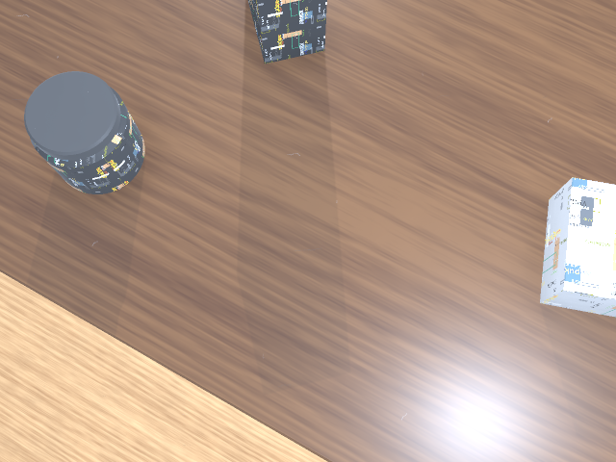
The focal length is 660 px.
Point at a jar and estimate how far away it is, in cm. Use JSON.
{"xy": [85, 132], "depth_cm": 56.1}
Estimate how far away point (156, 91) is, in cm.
67.8
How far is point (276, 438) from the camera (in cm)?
142.4
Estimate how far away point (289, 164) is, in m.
0.656
